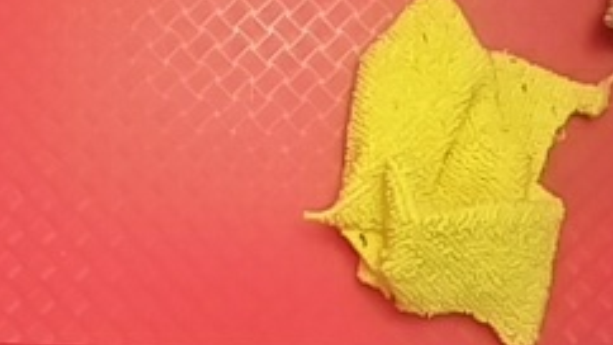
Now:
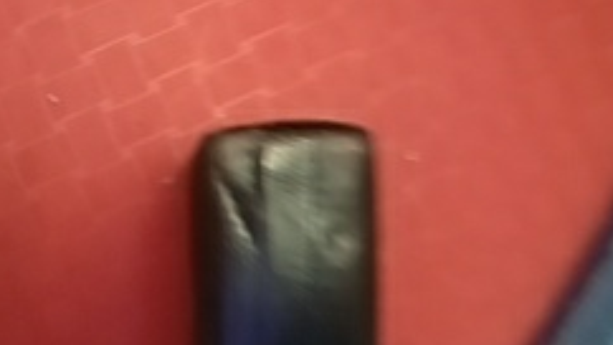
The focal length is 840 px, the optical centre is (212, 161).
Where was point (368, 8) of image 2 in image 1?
out of view
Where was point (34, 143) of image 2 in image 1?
out of view
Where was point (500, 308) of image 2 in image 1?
out of view
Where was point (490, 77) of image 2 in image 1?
out of view
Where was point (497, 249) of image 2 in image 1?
out of view
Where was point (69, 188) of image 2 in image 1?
out of view
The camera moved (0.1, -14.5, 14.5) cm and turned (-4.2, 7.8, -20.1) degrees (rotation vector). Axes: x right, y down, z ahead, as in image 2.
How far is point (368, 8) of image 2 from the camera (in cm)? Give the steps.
In image 1: out of view, so can't triangulate
Depth by eye ≈ 14.8 cm
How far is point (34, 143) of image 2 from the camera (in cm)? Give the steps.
In image 1: out of view, so can't triangulate
Depth by eye ≈ 14.0 cm
